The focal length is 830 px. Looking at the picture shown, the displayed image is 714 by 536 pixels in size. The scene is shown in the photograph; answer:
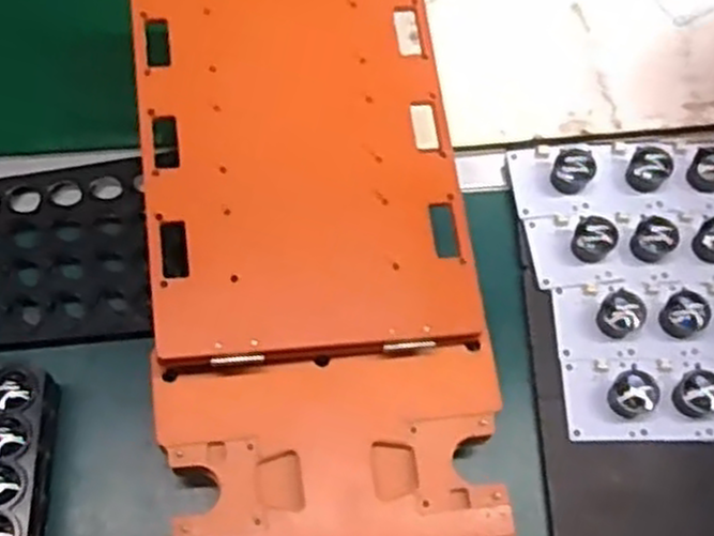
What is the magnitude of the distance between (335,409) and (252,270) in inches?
3.13

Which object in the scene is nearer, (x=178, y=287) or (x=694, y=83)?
(x=178, y=287)

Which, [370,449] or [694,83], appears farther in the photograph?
[694,83]

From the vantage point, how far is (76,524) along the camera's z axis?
1.300 ft

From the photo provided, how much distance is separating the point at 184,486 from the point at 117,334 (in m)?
0.094

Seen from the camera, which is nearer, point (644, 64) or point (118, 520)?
point (118, 520)

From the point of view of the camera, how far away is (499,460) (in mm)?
430

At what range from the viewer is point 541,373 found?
1.471ft

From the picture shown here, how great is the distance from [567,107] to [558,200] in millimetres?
65

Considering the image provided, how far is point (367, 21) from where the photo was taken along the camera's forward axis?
0.469 m

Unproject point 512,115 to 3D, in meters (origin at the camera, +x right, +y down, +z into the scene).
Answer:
(0.089, -0.088, 0.517)

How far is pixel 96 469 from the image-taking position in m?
0.410

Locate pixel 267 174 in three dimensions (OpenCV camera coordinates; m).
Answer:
(-0.047, -0.046, 0.429)

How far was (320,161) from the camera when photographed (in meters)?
0.436

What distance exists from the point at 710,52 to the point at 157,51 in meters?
0.330

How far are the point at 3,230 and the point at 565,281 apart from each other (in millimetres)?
312

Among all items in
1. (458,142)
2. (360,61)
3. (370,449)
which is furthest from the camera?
(458,142)

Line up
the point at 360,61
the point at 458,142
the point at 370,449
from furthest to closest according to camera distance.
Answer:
the point at 458,142 > the point at 360,61 > the point at 370,449

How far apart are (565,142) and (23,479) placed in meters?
0.354

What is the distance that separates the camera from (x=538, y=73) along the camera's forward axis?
20.91 inches

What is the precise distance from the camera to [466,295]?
0.418 metres

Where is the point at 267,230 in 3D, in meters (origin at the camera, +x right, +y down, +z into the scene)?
(-0.046, -0.018, 0.418)

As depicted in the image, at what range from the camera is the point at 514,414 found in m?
0.440
